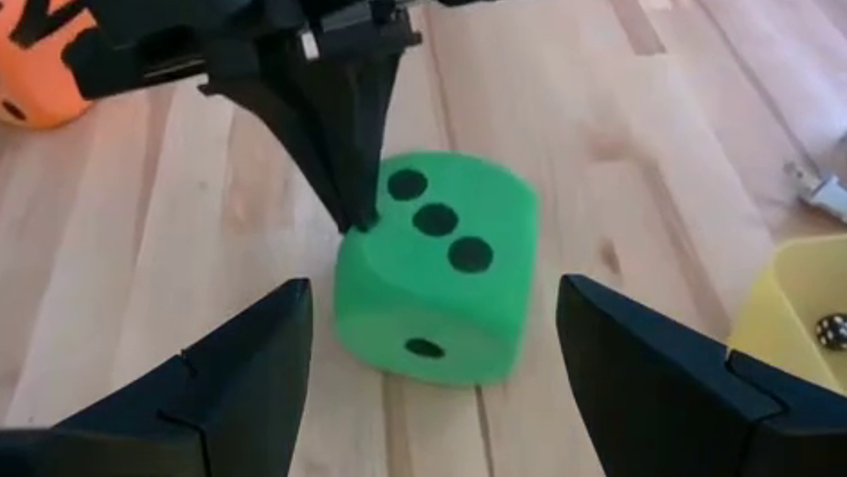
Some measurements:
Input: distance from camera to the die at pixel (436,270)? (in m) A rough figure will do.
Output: 0.22 m
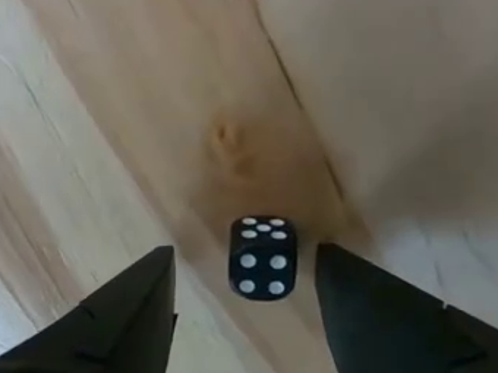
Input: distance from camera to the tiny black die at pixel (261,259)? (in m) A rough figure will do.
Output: 0.09 m
